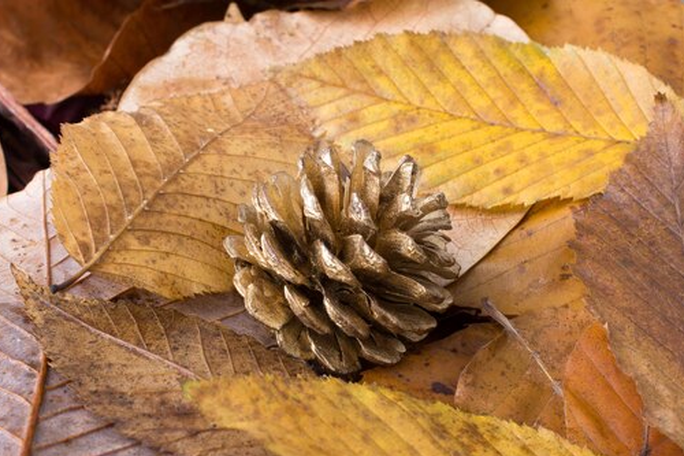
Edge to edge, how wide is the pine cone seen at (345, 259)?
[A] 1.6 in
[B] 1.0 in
A
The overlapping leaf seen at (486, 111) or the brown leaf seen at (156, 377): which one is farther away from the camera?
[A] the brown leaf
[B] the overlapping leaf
B
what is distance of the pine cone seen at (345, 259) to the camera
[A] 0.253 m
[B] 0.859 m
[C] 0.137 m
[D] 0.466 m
A
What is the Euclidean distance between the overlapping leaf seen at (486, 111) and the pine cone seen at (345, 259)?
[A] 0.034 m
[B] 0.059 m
B
